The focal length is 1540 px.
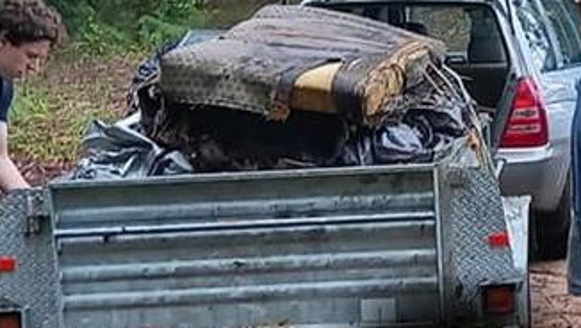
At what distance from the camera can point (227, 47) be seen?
648 centimetres

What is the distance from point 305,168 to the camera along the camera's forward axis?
19.7 ft

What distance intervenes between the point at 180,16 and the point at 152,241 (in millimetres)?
24225

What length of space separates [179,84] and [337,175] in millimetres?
1061

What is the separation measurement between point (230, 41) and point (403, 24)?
8.07 ft

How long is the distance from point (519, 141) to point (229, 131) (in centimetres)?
220

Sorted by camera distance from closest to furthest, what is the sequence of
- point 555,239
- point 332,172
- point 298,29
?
point 332,172 < point 298,29 < point 555,239

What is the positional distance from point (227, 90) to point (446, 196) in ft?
3.66

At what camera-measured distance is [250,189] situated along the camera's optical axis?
5583mm

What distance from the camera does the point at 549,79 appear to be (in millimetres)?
8400

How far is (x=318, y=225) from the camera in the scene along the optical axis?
557cm

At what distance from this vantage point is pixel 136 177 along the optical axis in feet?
19.3

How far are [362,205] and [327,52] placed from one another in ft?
3.93

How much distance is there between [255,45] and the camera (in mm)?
6589

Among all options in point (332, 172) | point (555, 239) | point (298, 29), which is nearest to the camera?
point (332, 172)

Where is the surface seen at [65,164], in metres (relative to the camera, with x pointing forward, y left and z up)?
(13.23, 1.94, -0.01)

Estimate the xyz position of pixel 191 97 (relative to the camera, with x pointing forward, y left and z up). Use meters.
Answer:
(6.31, 0.41, 0.27)

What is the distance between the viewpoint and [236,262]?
5.60m

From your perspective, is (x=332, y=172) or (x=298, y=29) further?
(x=298, y=29)

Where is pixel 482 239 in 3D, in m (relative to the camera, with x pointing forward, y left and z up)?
(5.60, -0.70, -0.28)

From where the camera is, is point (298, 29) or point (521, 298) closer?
point (521, 298)

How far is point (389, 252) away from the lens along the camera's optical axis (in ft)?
18.3

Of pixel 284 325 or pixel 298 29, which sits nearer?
pixel 284 325
